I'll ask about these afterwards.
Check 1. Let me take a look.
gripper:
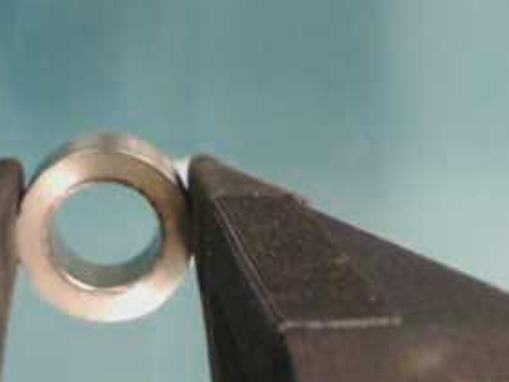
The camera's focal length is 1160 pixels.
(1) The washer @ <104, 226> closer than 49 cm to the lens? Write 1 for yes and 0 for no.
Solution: 1
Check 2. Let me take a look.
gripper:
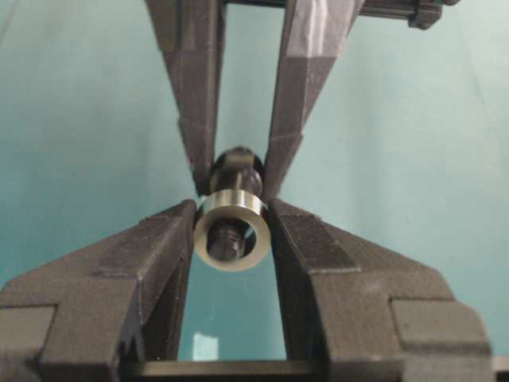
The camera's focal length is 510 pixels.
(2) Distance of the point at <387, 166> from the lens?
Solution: 26.0 cm.
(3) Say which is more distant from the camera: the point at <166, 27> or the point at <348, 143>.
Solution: Probably the point at <348, 143>.
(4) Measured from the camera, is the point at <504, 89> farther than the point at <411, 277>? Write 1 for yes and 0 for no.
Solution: 1
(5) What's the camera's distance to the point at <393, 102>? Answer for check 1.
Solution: Maybe 19.5 cm.
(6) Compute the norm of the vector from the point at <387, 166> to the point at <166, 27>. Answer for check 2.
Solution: Estimated: 16.6 cm.
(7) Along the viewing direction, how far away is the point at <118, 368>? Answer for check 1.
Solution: 19.2 cm.
